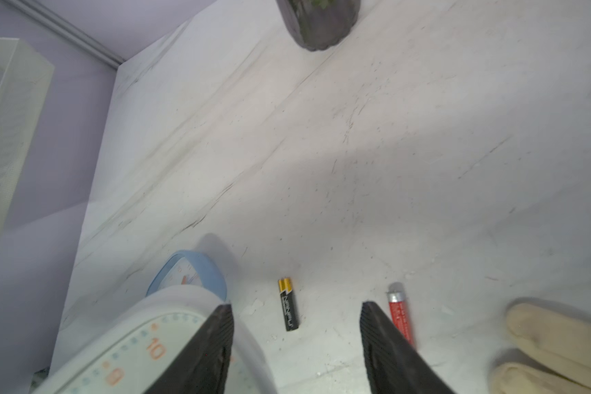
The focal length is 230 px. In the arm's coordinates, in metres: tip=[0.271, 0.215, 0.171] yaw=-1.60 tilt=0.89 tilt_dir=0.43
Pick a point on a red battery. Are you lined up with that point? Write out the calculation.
Red battery: pixel (395, 296)
Going straight down, the gripper lands at: (371, 286)
Gap right in the picture ≈ 0.022 m
Gap up in the picture ≈ -0.006 m
Picture right, in the arm's axes = (cos(yaw), sin(yaw)) = (cos(-1.60), sin(-1.60)) = (-0.029, -1.000)
Picture up, in the arm's axes = (-sin(yaw), cos(yaw)) = (1.000, -0.029)
Move = gap right × picture right + gap up × picture up = 0.022 × (-0.029, -1.000) + (-0.006) × (1.000, -0.029) = (-0.007, -0.022) m
Target = tip + move = (0.271, 0.215) + (-0.007, -0.022) = (0.264, 0.193) m
Distance to move = √((-0.007)² + (-0.022)²) = 0.023 m
Lined up (within 0.02 m)? 0.023 ≥ 0.02, so no
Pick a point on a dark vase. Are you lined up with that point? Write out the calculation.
Dark vase: pixel (320, 8)
Going straight down, the gripper lands at: (371, 286)
Gap right in the picture ≈ -0.021 m
Gap up in the picture ≈ 0.283 m
Picture right, in the arm's axes = (cos(yaw), sin(yaw)) = (cos(-1.60), sin(-1.60)) = (-0.029, -1.000)
Picture up, in the arm's axes = (-sin(yaw), cos(yaw)) = (1.000, -0.029)
Move = gap right × picture right + gap up × picture up = -0.021 × (-0.029, -1.000) + 0.283 × (1.000, -0.029) = (0.284, 0.013) m
Target = tip + move = (0.271, 0.215) + (0.284, 0.013) = (0.555, 0.228) m
Distance to move = √(0.284² + 0.013²) = 0.284 m
Lined up (within 0.02 m)? 0.284 ≥ 0.02, so no
